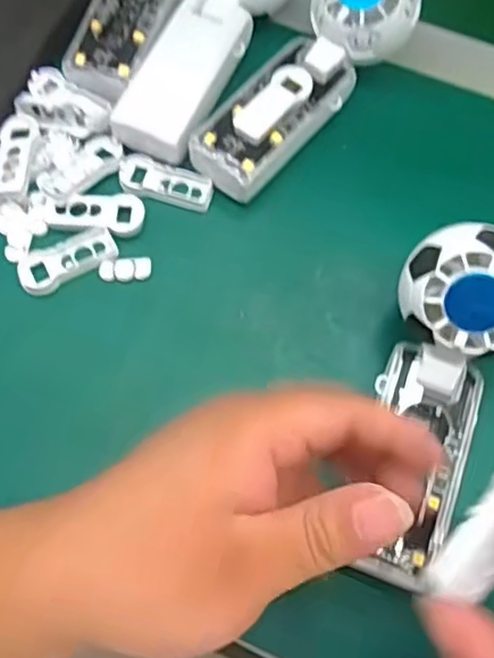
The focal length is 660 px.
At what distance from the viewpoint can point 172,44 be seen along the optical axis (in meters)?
0.39

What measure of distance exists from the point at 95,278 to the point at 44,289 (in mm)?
29

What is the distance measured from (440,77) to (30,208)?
0.877ft

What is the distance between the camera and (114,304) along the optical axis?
36.5cm

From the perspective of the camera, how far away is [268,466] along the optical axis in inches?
9.06

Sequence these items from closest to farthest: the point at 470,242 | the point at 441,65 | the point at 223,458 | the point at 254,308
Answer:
1. the point at 223,458
2. the point at 470,242
3. the point at 254,308
4. the point at 441,65

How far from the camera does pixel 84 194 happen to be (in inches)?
14.78

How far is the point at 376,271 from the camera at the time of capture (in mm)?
387

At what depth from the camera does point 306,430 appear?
23.6 cm

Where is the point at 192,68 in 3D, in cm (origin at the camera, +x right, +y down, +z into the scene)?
(-3.2, -15.3, 37.9)

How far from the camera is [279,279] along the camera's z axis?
0.38 metres

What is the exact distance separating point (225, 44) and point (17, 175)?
0.14 m

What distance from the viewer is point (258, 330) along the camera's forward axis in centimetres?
36.6

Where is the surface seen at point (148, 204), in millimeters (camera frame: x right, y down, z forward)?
(-58, -73, 381)

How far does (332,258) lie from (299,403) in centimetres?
16.6

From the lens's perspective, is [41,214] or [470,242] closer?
[470,242]

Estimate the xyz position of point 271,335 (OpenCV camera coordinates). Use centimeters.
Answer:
(1.4, 0.3, 36.6)

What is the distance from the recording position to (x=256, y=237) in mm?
387

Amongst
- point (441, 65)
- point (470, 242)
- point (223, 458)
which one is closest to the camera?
point (223, 458)

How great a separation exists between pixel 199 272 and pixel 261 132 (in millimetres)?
87

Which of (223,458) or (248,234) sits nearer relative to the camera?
(223,458)

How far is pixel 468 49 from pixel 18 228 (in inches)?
11.69

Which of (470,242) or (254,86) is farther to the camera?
(254,86)
